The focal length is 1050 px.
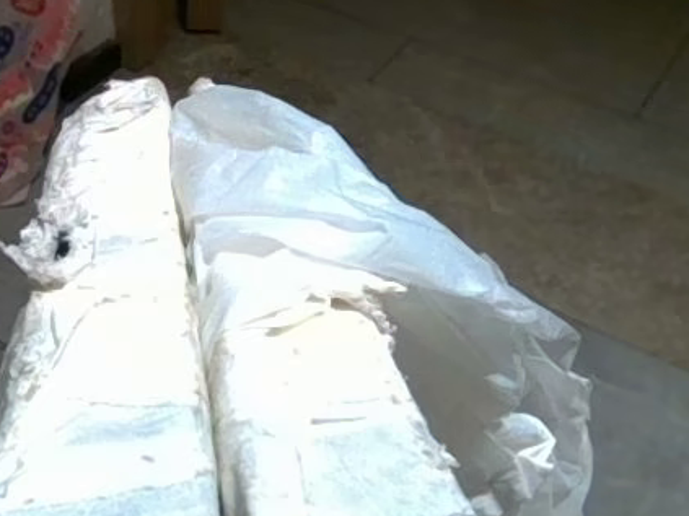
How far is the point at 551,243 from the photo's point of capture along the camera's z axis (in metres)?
1.196

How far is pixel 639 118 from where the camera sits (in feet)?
4.548

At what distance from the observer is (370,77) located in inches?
54.66

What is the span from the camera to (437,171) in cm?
126.1

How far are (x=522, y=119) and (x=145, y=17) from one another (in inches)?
18.94

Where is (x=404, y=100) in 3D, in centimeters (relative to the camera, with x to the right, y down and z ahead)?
(6.8, -19.8, 136.0)

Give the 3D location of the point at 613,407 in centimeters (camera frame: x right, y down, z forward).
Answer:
(23.3, 13.4, 105.5)

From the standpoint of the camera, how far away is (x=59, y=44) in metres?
1.084

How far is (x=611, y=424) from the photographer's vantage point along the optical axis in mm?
1047

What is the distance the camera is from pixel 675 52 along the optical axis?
1.510 metres

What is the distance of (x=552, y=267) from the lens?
1.166 meters
